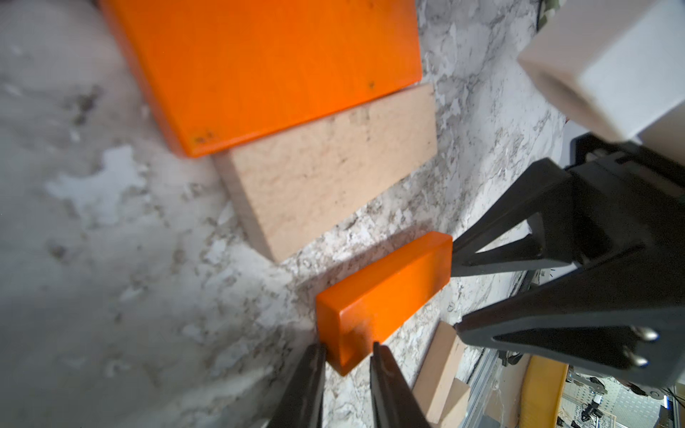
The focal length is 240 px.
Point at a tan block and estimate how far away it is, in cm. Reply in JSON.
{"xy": [326, 174], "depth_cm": 7.0}
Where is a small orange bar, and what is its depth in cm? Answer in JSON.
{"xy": [385, 296], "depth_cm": 9.6}
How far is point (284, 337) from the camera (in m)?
0.086
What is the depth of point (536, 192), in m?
0.112
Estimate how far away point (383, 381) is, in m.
0.072
